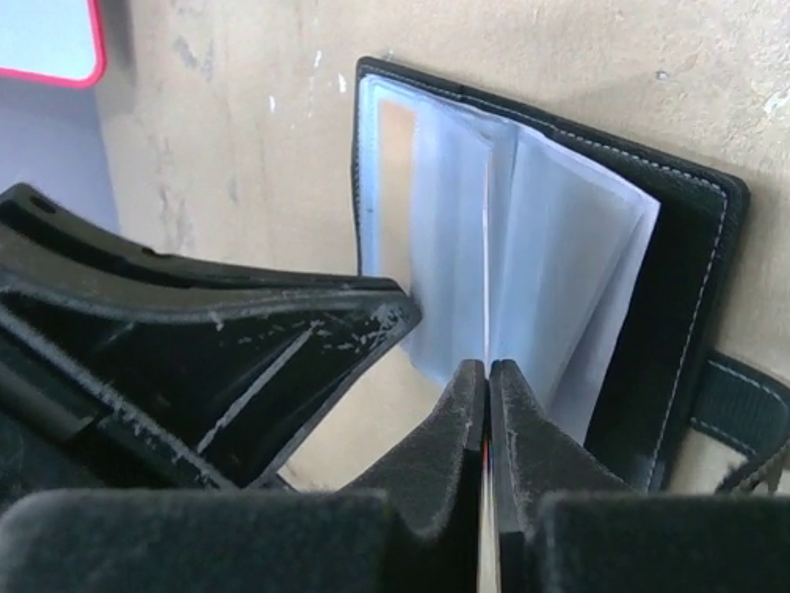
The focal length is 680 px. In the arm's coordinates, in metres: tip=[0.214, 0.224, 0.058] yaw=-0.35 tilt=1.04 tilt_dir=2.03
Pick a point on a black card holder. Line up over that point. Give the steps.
Black card holder: at (679, 389)
Where the gripper would land: (612, 337)
Error right in the image ≈ 0.020 m
Error up in the image ≈ -0.009 m
Image right, in the arm's axes = (cos(yaw), sin(yaw)) = (cos(-0.35), sin(-0.35)) = (0.939, -0.343)
Image up, in the arm's axes = (-sin(yaw), cos(yaw)) = (0.343, 0.939)
Move = error right × image right + error up × image up = 0.020 × (0.939, -0.343) + (-0.009) × (0.343, 0.939) = (0.016, -0.015) m
Target = tip + move = (0.214, 0.224) + (0.016, -0.015) = (0.230, 0.209) m
Distance to move = √(0.016² + (-0.015)²) = 0.022 m
Already lined up (within 0.02 m)? 0.022 ≥ 0.02, so no
